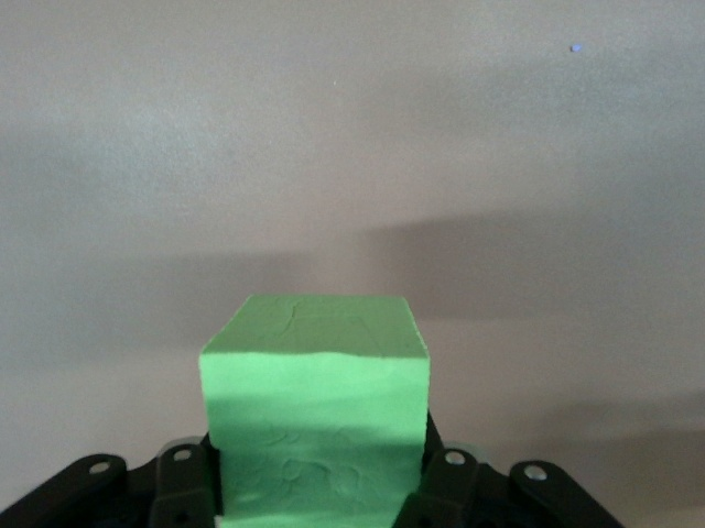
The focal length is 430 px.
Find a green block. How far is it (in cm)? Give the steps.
Position in the image: (314, 380)
Edge pixels: (207, 411), (426, 411)
Apparent span = 426 - 207 = 219 px
Real span ≈ 5.8 cm
Distance from the camera = focal length * real span / apparent span = 430 * 5.8 / 219 = 11.4 cm
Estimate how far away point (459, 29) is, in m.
0.227
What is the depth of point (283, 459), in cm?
11.5
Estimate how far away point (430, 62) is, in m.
0.232
